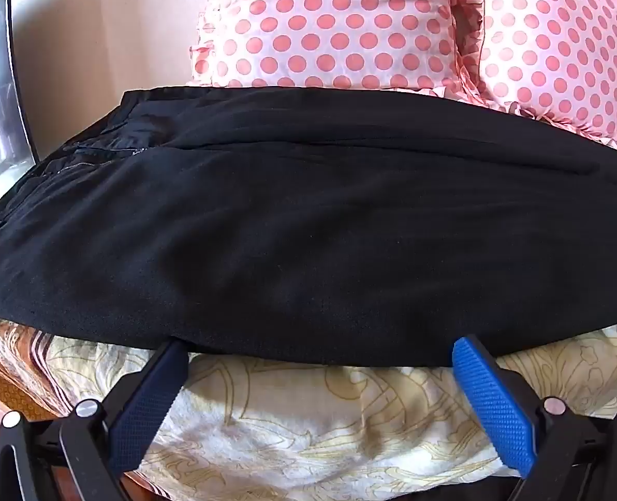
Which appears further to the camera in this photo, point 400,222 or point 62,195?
point 62,195

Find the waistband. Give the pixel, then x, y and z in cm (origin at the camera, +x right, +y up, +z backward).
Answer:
(79, 152), at (-27.7, 11.7, -29.8)

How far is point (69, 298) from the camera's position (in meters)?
0.12

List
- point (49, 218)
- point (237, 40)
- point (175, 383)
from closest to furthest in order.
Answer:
point (175, 383)
point (49, 218)
point (237, 40)

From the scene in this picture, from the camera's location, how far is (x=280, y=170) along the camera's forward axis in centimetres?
21.1

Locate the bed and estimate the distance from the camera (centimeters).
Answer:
[323, 432], 10.0 centimeters

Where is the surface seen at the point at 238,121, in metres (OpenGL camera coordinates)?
(-0.065, 0.118, -0.271)

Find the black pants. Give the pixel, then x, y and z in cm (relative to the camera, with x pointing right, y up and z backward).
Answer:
[313, 224], at (0.3, 1.3, -16.3)

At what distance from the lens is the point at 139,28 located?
50.9cm

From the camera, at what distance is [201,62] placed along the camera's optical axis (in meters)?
0.50

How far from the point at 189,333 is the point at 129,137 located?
0.29m

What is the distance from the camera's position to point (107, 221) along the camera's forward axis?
6.90 inches

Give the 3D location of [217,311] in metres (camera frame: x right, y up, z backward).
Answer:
(-0.036, -0.024, -0.120)

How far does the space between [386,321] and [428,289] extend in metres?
0.03

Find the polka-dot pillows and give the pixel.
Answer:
(339, 3)

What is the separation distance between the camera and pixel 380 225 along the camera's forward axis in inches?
6.48

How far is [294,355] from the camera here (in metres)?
0.11

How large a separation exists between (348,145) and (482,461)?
0.747 ft

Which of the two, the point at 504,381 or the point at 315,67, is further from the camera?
the point at 315,67

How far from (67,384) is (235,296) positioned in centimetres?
10.3

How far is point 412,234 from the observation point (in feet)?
0.52
